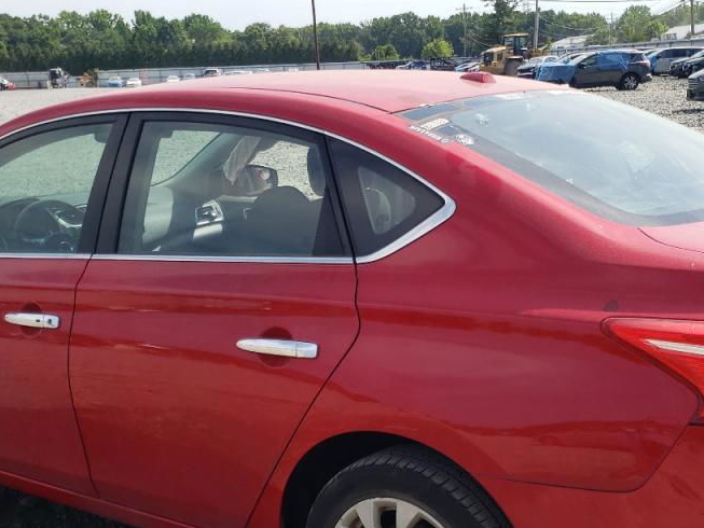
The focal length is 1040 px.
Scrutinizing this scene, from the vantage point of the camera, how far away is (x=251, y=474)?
3.03 m

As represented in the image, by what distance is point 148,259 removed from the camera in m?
3.30

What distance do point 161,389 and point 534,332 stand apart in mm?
1259

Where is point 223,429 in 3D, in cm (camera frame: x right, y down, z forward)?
(-38, 49, 305)

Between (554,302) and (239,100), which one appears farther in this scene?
(239,100)

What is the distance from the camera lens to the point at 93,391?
336 centimetres

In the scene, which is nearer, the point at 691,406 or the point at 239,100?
the point at 691,406

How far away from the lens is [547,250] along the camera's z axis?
100 inches

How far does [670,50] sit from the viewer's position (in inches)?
1992

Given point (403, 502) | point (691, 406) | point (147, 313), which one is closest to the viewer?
point (691, 406)

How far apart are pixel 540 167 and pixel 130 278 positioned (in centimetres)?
131

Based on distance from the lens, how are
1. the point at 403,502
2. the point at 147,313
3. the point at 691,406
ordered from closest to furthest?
1. the point at 691,406
2. the point at 403,502
3. the point at 147,313

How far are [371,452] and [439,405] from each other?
0.34 meters

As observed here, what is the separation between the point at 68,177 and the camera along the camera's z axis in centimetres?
355

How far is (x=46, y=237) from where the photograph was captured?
370 cm

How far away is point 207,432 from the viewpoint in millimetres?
3093

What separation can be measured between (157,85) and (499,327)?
5.77ft

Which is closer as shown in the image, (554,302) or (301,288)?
(554,302)

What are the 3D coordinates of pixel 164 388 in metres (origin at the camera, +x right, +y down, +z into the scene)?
(-0.57, 0.38, 3.16)

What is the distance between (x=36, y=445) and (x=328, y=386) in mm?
1394

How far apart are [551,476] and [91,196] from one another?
6.22ft

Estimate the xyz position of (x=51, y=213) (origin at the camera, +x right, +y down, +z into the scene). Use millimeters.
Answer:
(-1093, -180, 3801)

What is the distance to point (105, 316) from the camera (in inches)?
130
